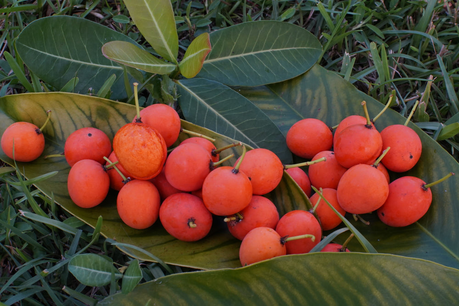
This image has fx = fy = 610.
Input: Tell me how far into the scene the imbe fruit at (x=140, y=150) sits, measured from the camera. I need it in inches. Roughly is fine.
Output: approximately 12 in
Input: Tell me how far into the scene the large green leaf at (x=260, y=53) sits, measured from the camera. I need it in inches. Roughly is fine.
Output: approximately 16 in
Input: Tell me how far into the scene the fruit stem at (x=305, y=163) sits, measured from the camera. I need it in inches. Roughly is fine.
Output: approximately 12 in
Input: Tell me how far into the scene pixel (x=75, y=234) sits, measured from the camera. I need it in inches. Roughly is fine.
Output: approximately 13 in
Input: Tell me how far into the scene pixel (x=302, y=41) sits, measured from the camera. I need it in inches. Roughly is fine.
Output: approximately 16 in
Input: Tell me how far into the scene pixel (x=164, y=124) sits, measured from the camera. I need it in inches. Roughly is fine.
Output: approximately 13 in
